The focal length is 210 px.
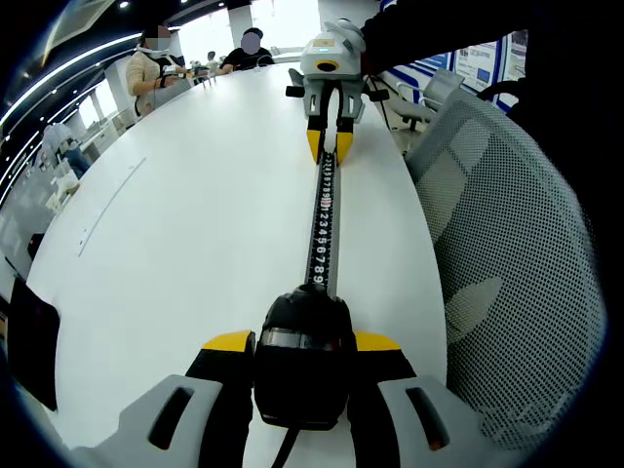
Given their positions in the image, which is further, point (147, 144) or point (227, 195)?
point (147, 144)

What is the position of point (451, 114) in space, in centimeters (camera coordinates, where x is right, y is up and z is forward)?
(19.9, 16.9, 19.4)

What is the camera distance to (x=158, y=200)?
0.888ft

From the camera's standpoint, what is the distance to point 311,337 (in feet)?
0.267

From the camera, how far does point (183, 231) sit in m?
0.227

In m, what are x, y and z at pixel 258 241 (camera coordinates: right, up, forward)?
(-0.051, -0.004, 0.213)

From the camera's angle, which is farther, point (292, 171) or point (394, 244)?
point (292, 171)

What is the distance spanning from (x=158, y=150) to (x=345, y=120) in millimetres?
465

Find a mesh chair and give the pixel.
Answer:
(507, 262)

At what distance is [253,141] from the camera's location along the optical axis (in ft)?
1.140

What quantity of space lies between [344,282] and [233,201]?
0.170 metres

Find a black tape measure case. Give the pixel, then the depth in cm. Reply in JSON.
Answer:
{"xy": [303, 355], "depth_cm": 8.0}

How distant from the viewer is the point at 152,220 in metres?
0.244

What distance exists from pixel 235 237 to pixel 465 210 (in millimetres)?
267

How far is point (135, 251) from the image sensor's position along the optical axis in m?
0.212

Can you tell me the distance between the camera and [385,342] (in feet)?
0.297

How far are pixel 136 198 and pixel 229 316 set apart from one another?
31.0 centimetres

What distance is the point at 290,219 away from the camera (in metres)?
0.228

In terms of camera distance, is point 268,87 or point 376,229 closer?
point 376,229
